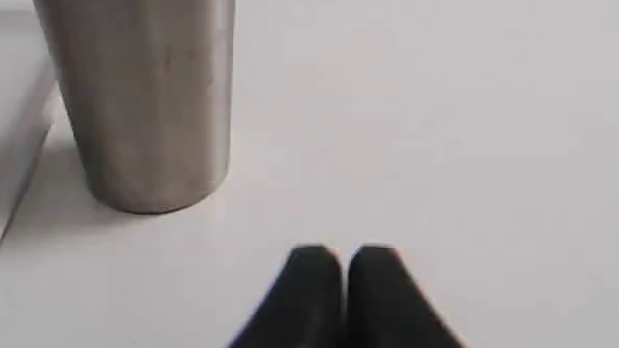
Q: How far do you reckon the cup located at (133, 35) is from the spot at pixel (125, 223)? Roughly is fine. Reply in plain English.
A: Looks like 9 centimeters.
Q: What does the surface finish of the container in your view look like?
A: Brushed, silvery metal
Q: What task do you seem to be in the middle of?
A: Possibly reaching toward a metal cup
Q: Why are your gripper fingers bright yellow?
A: They aren't yellow; the gripper fingers in view are black.
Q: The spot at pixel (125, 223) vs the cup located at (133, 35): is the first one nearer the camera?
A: no
